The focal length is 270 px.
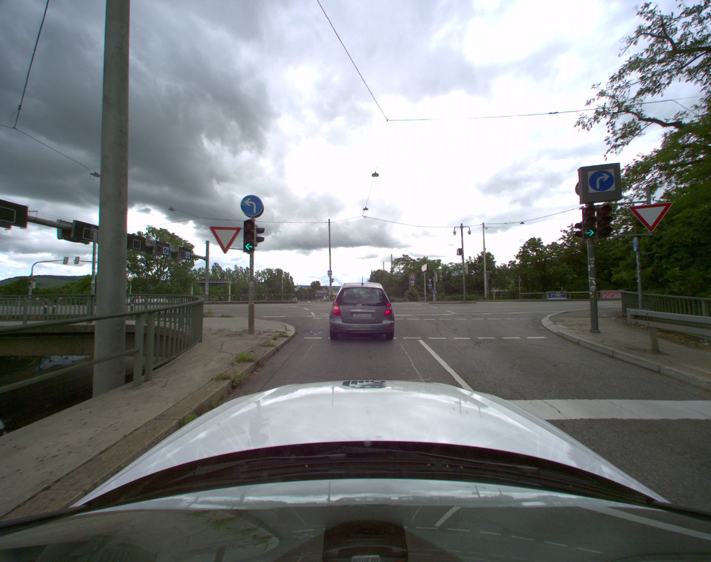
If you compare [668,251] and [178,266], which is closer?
[668,251]

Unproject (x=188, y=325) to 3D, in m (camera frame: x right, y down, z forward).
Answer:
(-3.27, 0.86, 5.06)

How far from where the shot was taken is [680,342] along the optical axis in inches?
232

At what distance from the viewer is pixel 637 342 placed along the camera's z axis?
238 inches

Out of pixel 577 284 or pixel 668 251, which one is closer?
pixel 668 251

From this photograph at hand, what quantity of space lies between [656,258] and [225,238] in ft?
44.4

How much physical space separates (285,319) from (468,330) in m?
7.03

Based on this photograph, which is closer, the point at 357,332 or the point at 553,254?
the point at 357,332

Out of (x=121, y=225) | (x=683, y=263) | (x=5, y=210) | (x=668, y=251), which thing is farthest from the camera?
(x=5, y=210)

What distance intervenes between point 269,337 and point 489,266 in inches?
1580

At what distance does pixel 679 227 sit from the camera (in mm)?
7384

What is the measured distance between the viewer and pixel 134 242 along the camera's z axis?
22177 mm

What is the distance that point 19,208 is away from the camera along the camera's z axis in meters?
14.6

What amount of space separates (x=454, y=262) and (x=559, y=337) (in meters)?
46.2

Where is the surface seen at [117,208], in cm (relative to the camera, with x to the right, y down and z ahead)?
(-343, -99, 376)

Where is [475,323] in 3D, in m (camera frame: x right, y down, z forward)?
(4.37, 1.66, 10.12)

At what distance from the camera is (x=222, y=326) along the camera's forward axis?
8.57 m

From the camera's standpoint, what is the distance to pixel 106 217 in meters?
3.67

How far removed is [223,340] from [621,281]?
15.2 metres

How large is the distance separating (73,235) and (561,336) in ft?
88.6

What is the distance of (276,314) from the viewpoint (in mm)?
13231

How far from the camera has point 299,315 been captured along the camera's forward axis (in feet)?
41.9

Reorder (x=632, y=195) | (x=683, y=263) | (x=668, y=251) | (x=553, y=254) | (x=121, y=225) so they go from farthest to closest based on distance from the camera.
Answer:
(x=553, y=254) > (x=632, y=195) > (x=668, y=251) > (x=683, y=263) > (x=121, y=225)
